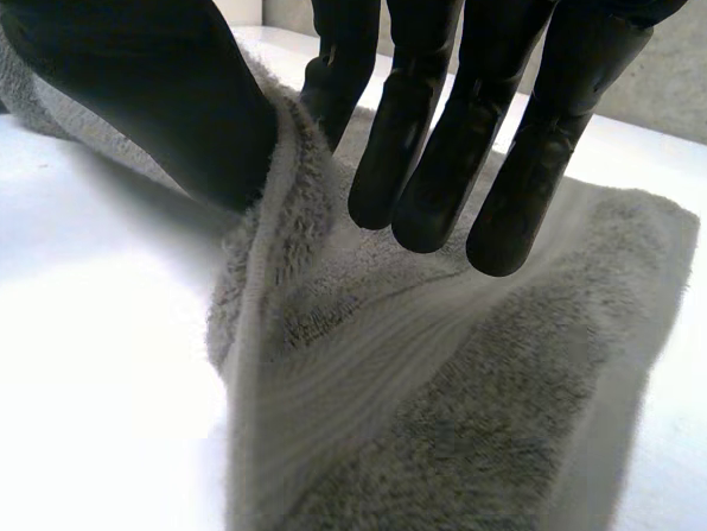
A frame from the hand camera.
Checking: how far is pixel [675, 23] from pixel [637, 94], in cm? 8.2 centimeters.
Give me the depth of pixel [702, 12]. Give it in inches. 20.2 inches.
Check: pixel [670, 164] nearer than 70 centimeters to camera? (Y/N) Y.
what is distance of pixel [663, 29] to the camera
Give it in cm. 53.9 centimeters.
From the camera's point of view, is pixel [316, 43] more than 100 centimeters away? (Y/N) N.
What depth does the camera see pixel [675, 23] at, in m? 0.531 meters.
